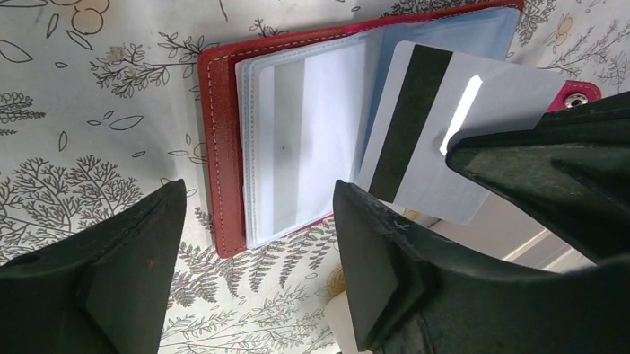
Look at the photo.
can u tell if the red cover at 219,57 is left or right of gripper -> From what I can see, left.
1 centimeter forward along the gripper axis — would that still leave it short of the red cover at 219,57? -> yes
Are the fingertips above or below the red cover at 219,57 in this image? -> In the image, the fingertips are below the red cover at 219,57.
